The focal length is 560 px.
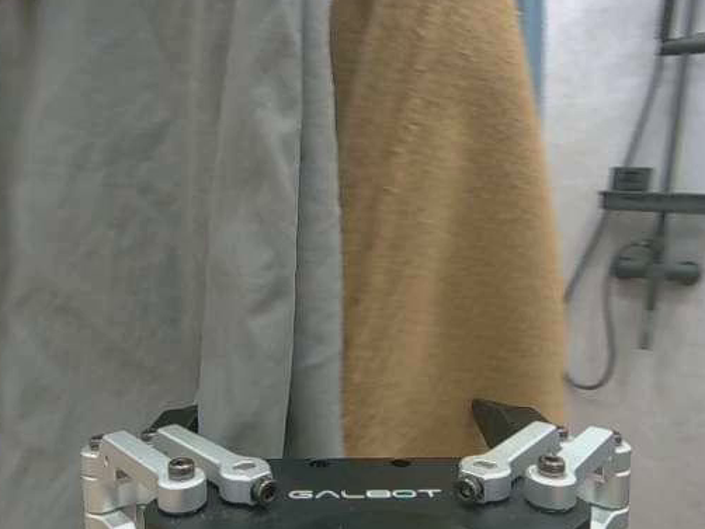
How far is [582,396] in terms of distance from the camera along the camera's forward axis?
4.996 feet

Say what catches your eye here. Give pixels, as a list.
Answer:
- jacket (118, 221)
- tan coat (450, 206)

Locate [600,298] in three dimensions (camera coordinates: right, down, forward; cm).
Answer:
(65.3, 9.0, 149.6)

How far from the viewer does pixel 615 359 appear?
1.486 metres

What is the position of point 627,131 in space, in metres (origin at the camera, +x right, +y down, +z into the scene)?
(0.698, -0.339, 1.458)

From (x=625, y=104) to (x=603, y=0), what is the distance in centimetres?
27.6

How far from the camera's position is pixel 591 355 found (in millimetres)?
1510

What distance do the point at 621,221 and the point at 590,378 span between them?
0.425m

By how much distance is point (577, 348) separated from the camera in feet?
4.994

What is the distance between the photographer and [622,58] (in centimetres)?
145.9

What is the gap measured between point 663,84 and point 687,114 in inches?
3.64

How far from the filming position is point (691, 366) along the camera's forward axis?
141.0 cm

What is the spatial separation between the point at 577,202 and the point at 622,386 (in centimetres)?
49.9

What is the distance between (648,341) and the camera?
139.0 cm

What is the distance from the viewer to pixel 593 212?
149.9 cm
